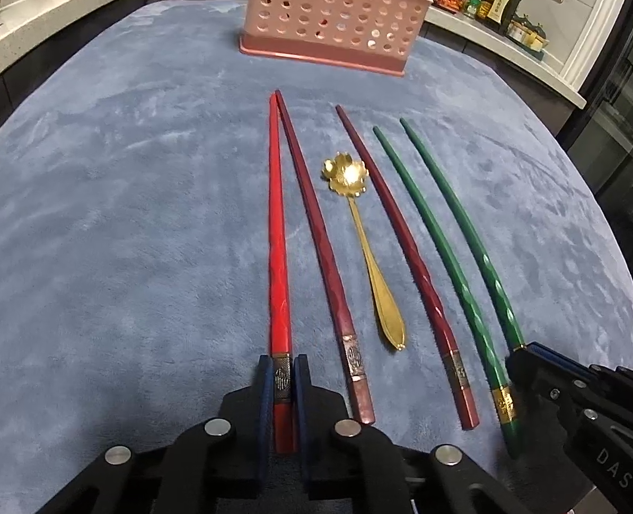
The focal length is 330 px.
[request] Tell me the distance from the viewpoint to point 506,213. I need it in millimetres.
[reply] 229 millimetres
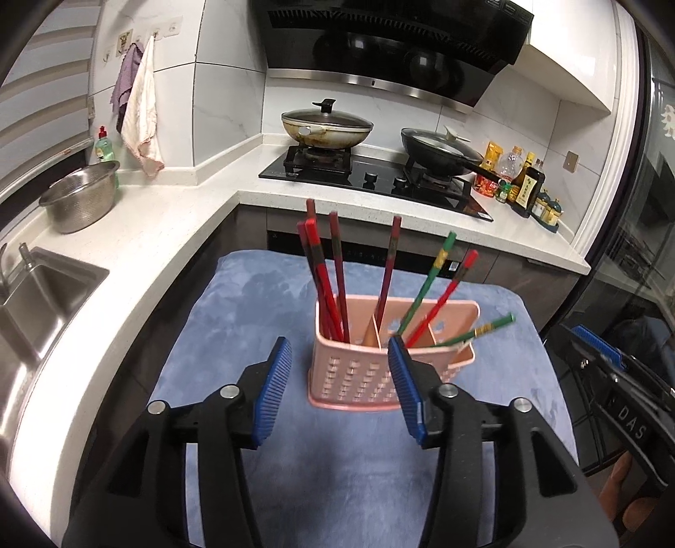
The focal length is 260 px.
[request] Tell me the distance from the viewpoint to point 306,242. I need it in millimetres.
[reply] 220 millimetres
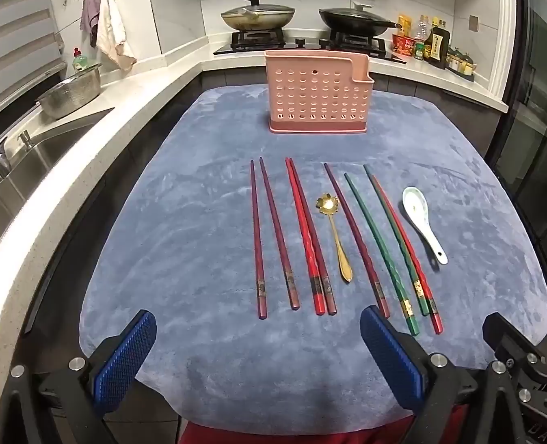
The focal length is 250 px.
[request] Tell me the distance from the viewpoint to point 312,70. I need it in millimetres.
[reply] 344 millimetres
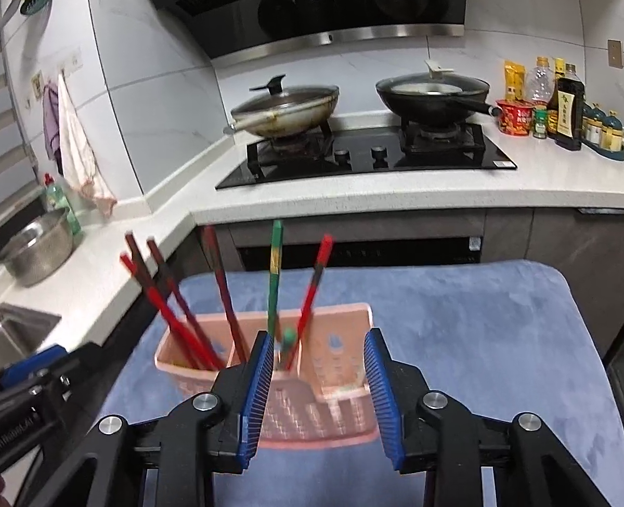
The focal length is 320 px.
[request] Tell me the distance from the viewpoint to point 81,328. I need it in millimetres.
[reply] 437 millimetres
